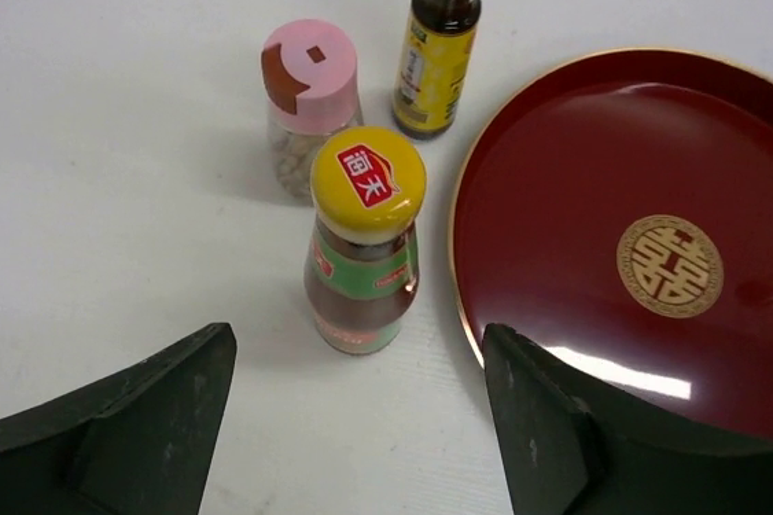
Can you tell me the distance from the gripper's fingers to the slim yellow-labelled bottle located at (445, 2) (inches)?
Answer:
7.6
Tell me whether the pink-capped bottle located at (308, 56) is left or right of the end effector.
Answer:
left
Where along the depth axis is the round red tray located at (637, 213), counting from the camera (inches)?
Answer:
14.1
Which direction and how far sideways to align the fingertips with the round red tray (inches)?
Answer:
7.2 right
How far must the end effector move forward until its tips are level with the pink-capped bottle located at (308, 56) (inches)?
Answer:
6.5
